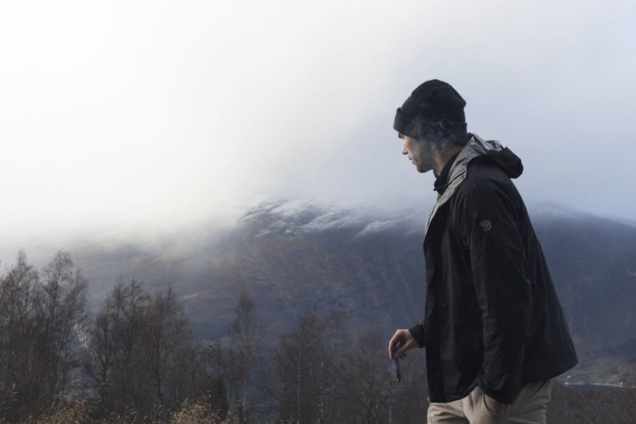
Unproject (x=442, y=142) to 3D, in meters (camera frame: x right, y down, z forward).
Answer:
(0.64, -0.36, 2.64)

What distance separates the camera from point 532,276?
2281 millimetres

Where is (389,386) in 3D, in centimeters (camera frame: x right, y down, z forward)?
(644, 1570, 4672)

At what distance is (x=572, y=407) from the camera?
1994 inches

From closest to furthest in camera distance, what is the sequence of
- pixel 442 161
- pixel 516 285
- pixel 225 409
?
pixel 516 285 → pixel 442 161 → pixel 225 409

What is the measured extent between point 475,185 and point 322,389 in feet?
147

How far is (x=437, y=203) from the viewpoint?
2.50 m

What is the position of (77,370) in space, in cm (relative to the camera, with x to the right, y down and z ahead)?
(-2248, 1489, 4856)

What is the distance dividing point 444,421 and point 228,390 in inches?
1788

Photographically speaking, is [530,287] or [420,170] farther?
[420,170]

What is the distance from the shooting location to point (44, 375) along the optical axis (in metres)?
23.0

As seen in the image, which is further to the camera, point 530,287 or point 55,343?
point 55,343

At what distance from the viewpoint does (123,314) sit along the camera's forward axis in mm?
49875

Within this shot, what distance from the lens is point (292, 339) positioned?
60281mm

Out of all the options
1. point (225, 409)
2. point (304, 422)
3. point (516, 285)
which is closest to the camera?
point (516, 285)

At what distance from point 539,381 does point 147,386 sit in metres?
35.8

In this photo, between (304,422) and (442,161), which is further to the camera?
(304,422)

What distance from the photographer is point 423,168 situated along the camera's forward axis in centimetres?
274

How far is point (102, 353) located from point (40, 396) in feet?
103

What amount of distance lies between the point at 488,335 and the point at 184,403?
281 inches

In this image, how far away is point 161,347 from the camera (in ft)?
121

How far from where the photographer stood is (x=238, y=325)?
58.7 m

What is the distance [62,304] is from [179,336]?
503 inches
